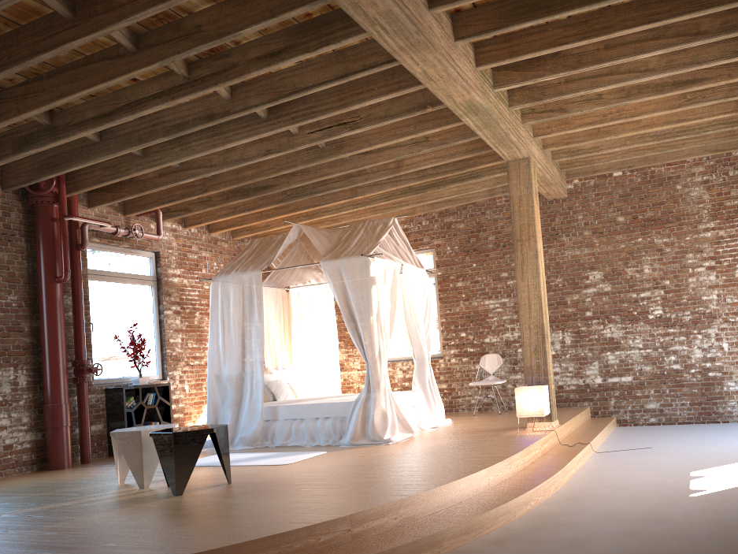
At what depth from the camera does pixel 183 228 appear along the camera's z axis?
10453mm

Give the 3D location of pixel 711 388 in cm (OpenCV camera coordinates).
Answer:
(474, 153, 935)

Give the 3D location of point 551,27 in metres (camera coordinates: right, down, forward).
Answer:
(1.52, -2.08, 5.93)

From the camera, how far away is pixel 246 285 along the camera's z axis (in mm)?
8505

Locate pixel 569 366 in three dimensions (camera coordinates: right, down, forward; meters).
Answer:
(3.00, 1.34, 10.20)

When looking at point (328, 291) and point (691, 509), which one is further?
point (328, 291)

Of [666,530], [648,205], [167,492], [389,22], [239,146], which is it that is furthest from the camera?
[648,205]

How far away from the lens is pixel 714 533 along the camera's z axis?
407 centimetres

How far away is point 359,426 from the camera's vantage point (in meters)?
7.59

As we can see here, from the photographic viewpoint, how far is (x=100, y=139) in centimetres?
721

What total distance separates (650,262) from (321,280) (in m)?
4.73

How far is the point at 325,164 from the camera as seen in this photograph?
28.9ft

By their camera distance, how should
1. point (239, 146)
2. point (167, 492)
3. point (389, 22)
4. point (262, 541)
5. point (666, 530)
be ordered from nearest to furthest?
point (262, 541) → point (666, 530) → point (389, 22) → point (167, 492) → point (239, 146)

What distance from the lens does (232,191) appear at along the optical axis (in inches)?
370

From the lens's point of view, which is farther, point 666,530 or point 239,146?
point 239,146

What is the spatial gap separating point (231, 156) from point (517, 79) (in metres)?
3.26

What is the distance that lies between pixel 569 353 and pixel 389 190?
3.61 m

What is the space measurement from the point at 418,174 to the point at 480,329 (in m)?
2.78

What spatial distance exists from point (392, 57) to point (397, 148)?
99.8 inches

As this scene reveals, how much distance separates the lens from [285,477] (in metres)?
5.71

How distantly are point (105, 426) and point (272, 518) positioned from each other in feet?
17.0

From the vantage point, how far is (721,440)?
7701 mm

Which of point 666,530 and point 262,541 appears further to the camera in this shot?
point 666,530
